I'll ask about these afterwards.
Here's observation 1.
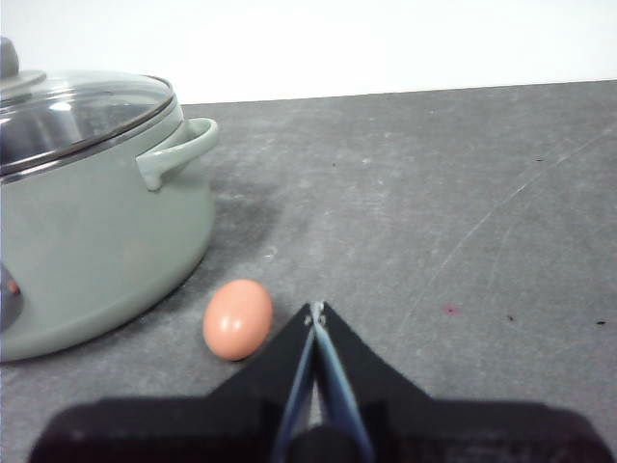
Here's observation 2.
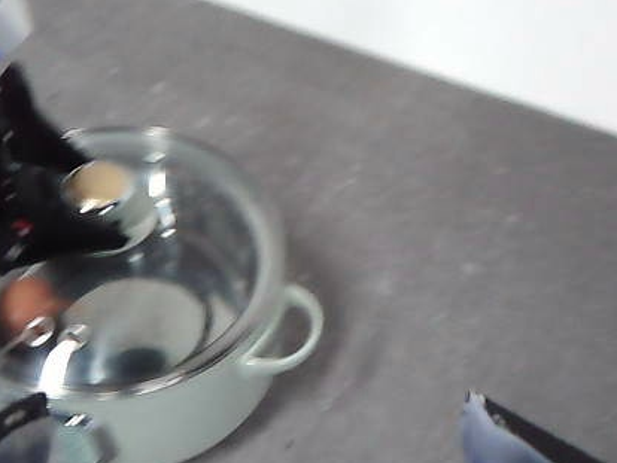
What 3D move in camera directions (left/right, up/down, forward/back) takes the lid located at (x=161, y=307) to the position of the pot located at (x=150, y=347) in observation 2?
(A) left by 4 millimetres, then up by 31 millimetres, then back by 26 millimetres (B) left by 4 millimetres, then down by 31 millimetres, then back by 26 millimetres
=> B
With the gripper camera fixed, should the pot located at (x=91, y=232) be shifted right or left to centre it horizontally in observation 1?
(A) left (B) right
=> B
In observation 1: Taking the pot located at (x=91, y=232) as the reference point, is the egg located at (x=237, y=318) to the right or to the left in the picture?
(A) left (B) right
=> B
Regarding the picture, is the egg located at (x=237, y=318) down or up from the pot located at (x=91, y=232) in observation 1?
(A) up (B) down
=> B
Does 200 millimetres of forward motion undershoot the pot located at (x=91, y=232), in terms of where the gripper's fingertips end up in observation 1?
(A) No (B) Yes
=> A
